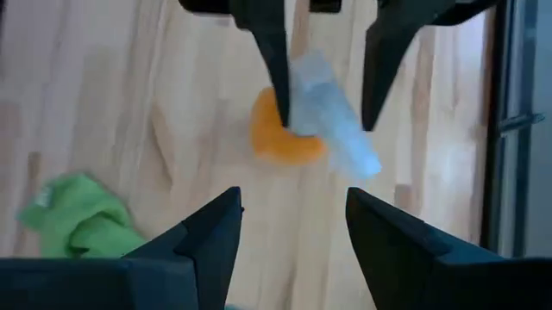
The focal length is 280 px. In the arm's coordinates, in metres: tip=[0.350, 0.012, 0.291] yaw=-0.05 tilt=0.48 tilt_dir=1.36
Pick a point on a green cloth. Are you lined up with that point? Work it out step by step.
Green cloth: pixel (78, 215)
Going straight down, the gripper lands at: (265, 189)
Offset right in the picture ≈ -0.232 m
Offset up in the picture ≈ -0.031 m
Picture right, in the arm's axes = (cos(yaw), sin(yaw)) = (cos(-0.05), sin(-0.05)) = (0.999, -0.050)
Picture up, in the arm's axes = (-sin(yaw), cos(yaw)) = (0.050, 0.999)
Move = offset right * picture right + offset up * picture up = -0.232 * (0.999, -0.050) + (-0.031) * (0.050, 0.999) = (-0.233, -0.019) m
Target = tip + move = (0.350, 0.012) + (-0.233, -0.019) = (0.117, -0.007) m
Distance to move = sqrt((-0.233)^2 + (-0.019)^2) = 0.234 m
Lined up (within 0.02 m)? 0.234 >= 0.02, so no
